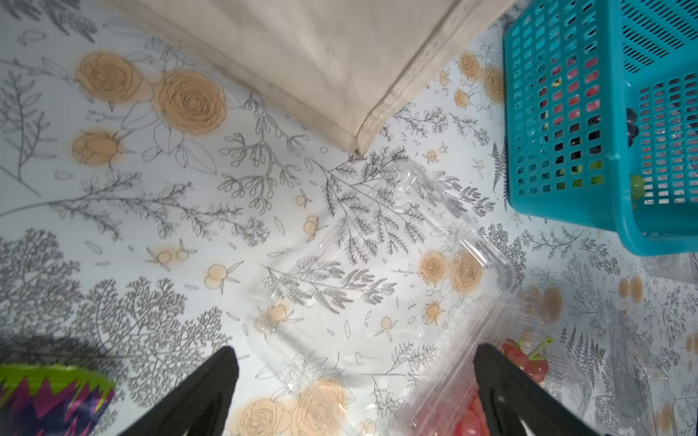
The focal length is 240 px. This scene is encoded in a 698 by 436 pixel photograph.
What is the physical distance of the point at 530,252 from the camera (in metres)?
0.28

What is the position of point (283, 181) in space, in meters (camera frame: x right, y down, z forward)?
(-0.050, -0.024, 0.179)

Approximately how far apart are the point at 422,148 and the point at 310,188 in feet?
0.37

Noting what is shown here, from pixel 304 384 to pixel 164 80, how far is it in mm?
212

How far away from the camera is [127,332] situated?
0.14 metres

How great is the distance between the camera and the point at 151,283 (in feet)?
0.48

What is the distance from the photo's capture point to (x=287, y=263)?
0.18 m

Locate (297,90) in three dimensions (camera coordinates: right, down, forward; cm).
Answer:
(-3.8, -8.3, 17.2)

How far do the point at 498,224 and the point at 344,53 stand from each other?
0.23 m

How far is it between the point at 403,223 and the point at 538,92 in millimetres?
176

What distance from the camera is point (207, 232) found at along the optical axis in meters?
0.16

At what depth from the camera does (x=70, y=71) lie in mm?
136

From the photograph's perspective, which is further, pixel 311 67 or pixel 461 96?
pixel 461 96

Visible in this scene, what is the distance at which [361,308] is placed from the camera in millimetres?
199

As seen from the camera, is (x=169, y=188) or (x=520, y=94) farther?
(x=520, y=94)

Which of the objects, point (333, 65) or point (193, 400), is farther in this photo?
point (333, 65)

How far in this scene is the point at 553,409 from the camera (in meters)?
0.06

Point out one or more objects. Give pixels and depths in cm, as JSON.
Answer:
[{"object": "lid", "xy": [377, 264], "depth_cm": 20.6}]
